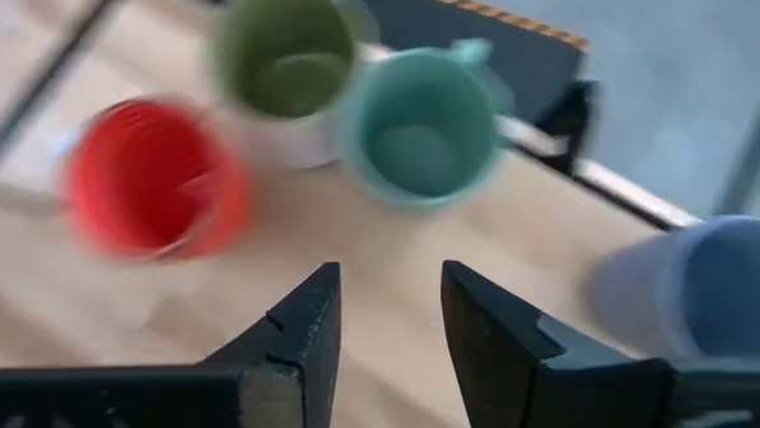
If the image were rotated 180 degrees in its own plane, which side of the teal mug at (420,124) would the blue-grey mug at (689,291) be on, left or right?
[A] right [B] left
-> B
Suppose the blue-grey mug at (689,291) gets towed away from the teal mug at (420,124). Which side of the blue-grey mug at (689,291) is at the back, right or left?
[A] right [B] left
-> B
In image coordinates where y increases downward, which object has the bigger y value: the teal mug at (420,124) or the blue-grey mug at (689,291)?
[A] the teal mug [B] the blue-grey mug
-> B
